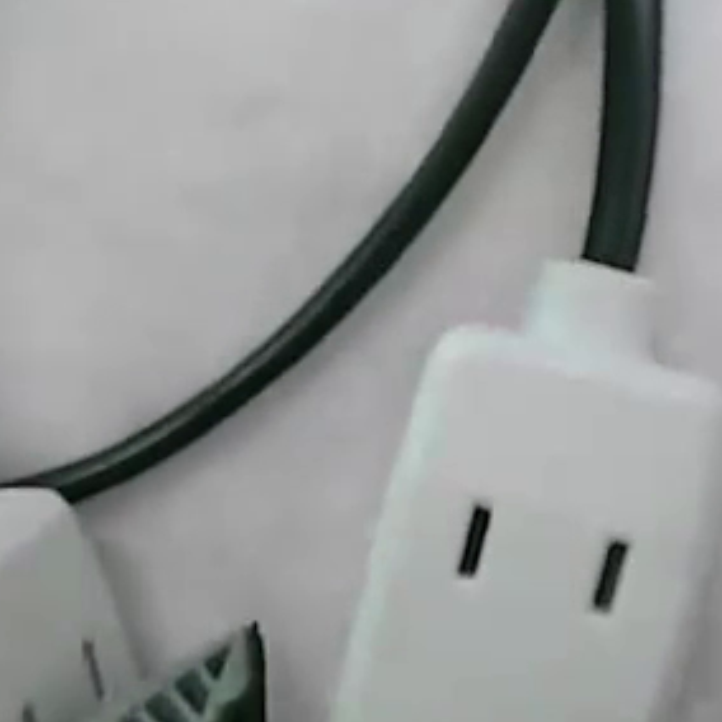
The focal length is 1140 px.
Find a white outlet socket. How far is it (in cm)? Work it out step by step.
Location: (522, 624)
Edges: (376, 527), (697, 614)
Apparent size = √((697 − 376)² + (614 − 527)²) = 333 px
Real size ≈ 2.8 cm
Depth = focal length × real size / apparent size = 1140 × 2.8 / 333 = 9.6 cm
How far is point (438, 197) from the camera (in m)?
0.109
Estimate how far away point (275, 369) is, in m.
0.116
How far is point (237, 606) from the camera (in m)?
0.127
